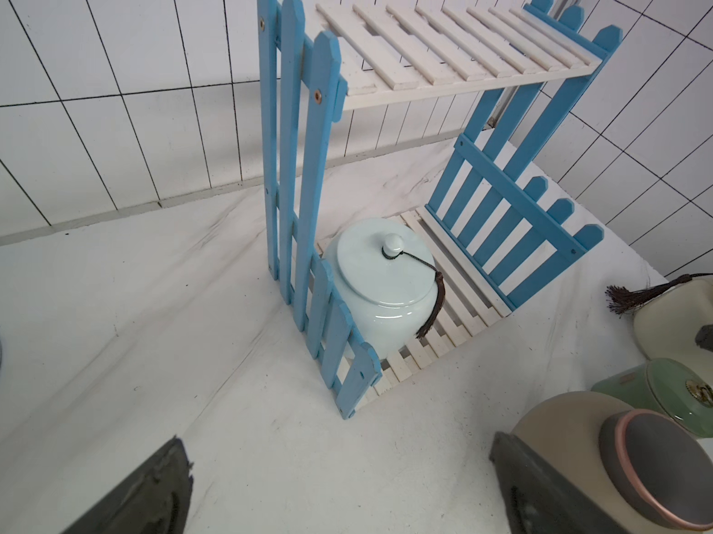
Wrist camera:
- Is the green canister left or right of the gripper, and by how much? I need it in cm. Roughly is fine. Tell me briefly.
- About 36 cm right.
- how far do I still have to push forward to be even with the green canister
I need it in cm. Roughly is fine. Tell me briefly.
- 18 cm forward.
